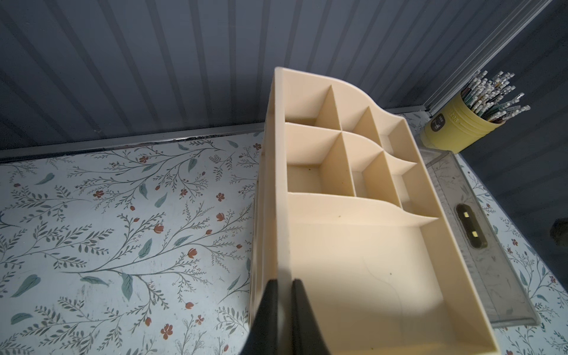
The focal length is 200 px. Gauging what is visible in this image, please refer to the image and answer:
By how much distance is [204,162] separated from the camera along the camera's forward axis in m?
0.431

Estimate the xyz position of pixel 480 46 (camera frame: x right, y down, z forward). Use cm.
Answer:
(56.0, -34.7, 56.5)

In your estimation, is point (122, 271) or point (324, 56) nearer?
point (122, 271)

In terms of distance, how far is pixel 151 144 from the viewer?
0.427 metres

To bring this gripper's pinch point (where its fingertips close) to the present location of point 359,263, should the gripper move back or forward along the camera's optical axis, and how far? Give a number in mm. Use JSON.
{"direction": "forward", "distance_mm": 67}

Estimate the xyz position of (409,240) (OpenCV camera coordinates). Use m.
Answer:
(0.113, 0.053, 0.179)

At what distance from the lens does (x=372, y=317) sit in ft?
0.480

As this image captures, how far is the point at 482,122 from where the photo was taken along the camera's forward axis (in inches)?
17.47

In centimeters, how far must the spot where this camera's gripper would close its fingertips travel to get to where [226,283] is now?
28.5

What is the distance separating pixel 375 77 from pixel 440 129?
8.16 inches

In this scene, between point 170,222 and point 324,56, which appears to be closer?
point 170,222

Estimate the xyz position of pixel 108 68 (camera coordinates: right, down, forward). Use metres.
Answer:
(-0.290, -0.168, 0.329)

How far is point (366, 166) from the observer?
0.639 ft

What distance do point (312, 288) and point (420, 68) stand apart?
0.668 meters

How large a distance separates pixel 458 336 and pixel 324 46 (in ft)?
1.500

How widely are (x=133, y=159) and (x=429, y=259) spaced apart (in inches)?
19.59

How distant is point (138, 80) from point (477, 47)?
0.860 meters

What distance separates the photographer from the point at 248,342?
61 millimetres

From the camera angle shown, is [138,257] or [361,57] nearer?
[138,257]

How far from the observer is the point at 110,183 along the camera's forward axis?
1.218ft

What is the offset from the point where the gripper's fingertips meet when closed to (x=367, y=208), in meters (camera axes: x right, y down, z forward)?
(0.062, -0.029, 0.053)

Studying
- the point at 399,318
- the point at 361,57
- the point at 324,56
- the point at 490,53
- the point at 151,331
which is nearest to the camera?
the point at 399,318

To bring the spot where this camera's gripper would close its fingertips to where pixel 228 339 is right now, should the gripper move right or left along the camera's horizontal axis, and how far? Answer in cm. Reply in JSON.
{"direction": "left", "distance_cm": 8.4}

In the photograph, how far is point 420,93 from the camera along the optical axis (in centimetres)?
67.2

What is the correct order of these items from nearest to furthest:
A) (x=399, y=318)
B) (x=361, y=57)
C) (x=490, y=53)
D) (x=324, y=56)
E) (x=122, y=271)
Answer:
1. (x=399, y=318)
2. (x=122, y=271)
3. (x=324, y=56)
4. (x=361, y=57)
5. (x=490, y=53)

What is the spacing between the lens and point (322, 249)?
0.159m

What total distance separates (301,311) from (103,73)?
0.454 meters
